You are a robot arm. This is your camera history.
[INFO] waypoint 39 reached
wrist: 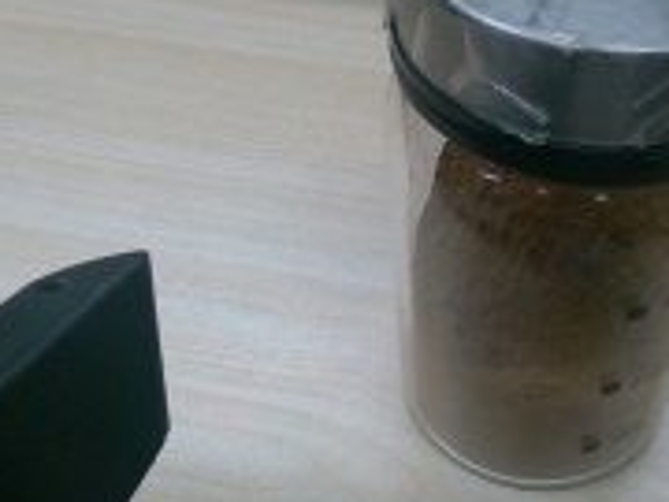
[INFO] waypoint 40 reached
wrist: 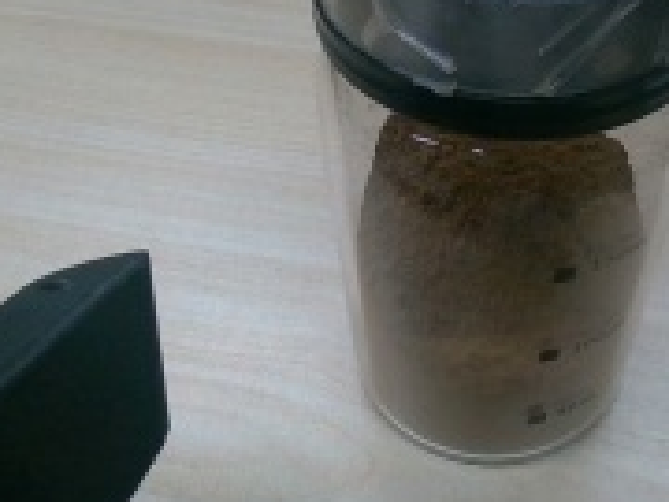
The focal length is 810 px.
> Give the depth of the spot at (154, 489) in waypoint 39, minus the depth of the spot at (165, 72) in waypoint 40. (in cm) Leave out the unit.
-9.6
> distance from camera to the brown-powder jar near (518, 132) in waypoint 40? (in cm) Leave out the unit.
10.3
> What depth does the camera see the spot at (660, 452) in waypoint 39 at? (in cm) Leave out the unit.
17.6
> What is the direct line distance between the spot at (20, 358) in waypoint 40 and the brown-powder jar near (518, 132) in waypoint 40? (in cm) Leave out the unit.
6.3
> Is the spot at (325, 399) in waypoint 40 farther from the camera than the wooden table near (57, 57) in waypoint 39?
nope
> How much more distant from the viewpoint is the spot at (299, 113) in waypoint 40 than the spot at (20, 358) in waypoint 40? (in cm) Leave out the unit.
19.0
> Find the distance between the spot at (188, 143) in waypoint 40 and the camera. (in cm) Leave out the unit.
25.8
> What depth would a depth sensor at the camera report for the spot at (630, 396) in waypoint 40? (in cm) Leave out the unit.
18.1
